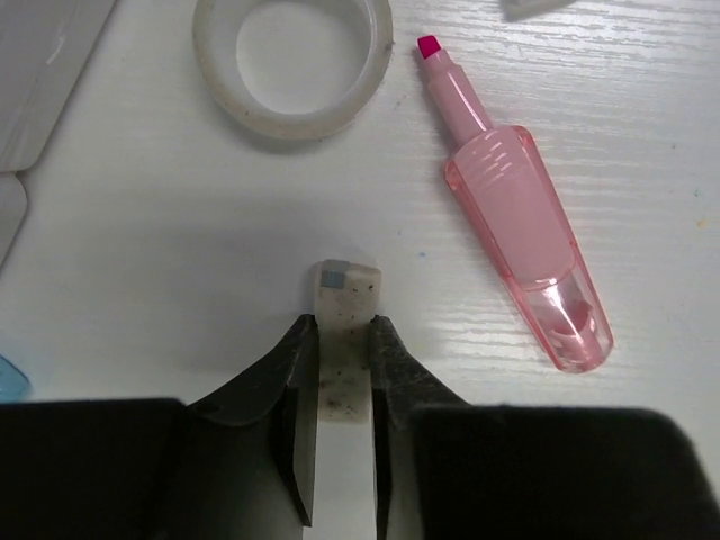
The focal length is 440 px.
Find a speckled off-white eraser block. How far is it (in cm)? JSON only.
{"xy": [345, 287], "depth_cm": 13.6}
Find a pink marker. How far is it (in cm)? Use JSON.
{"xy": [496, 174], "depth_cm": 12.5}
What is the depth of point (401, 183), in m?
0.14
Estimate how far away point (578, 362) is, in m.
0.14
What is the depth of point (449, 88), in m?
0.12
